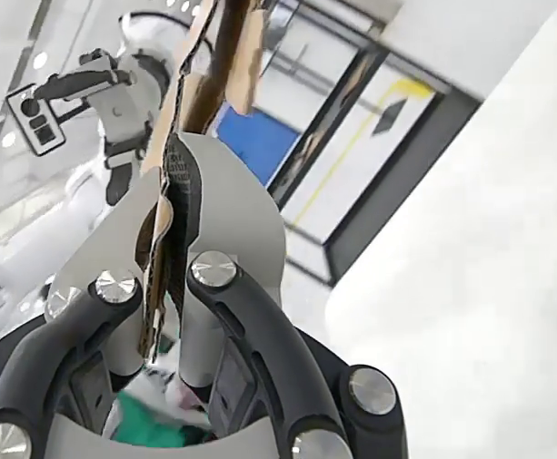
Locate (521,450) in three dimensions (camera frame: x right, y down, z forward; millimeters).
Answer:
(174, 164, 382)

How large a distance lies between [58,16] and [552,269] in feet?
18.52

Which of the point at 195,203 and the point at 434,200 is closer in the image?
the point at 195,203

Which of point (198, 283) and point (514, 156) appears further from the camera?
point (514, 156)

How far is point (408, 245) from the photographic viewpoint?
0.69 meters

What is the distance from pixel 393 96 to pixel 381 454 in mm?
3558

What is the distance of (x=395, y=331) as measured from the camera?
0.61m

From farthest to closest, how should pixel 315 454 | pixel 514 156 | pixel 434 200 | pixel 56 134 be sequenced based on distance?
pixel 434 200
pixel 514 156
pixel 56 134
pixel 315 454

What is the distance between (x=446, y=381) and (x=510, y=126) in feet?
1.04

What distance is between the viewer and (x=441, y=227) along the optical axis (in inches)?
24.96

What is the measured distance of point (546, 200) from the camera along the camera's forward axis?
1.588ft

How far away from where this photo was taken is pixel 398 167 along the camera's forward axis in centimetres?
166.1

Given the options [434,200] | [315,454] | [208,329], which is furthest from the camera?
[434,200]

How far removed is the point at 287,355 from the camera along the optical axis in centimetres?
7.7

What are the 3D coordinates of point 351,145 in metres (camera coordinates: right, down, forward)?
(0.520, -0.645, 3.669)

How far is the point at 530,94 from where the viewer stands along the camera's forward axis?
585 millimetres

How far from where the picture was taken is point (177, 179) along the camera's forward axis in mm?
113

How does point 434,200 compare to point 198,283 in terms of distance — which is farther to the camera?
point 434,200

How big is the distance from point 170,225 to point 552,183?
18.75 inches

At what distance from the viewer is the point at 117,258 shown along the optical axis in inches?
3.62

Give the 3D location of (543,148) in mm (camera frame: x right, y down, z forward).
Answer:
(278, -85, 519)

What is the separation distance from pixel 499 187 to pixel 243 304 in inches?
21.36

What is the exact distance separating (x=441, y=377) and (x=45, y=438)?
19.41 inches
